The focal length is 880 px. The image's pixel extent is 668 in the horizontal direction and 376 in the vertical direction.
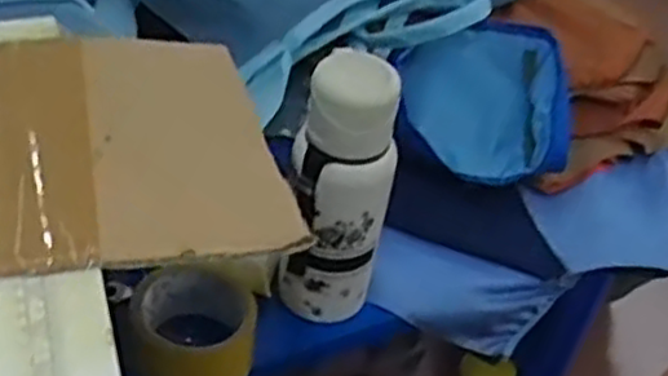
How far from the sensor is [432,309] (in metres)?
0.772

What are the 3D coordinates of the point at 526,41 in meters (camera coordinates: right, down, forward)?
(0.202, -0.151, 0.959)

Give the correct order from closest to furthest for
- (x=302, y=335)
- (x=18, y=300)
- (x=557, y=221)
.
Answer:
(x=18, y=300) < (x=302, y=335) < (x=557, y=221)

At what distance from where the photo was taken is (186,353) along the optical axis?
647mm

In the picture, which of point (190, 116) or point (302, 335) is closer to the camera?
point (190, 116)

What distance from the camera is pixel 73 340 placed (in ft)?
1.393

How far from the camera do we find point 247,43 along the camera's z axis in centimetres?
95.0

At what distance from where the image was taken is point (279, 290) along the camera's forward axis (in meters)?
0.722

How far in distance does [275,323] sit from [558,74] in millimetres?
436

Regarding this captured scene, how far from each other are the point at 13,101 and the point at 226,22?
0.419m

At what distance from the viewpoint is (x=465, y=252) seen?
821mm

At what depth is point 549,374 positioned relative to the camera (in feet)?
3.678

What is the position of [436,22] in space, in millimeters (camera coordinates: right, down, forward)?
(102, -164, 912)

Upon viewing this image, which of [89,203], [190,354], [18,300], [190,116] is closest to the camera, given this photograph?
[18,300]

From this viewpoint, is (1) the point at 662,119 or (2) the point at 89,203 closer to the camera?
(2) the point at 89,203

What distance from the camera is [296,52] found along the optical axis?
95.2 centimetres

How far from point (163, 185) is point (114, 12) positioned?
1.436 ft

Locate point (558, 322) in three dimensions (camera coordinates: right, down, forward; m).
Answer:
(0.278, 0.167, 1.089)

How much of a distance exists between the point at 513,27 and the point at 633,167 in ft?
0.639

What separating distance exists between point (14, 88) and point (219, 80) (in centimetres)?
12.8

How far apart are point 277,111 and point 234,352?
0.330 m

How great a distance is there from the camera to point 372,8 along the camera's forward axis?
962 mm
